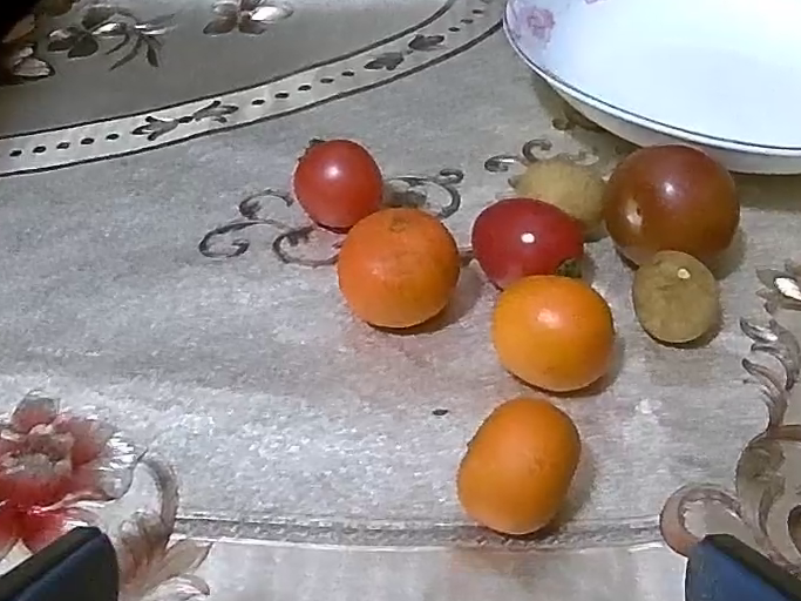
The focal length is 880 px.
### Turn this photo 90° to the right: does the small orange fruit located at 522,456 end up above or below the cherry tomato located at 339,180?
Below.

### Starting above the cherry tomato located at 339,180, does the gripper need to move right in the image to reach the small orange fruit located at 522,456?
Yes.

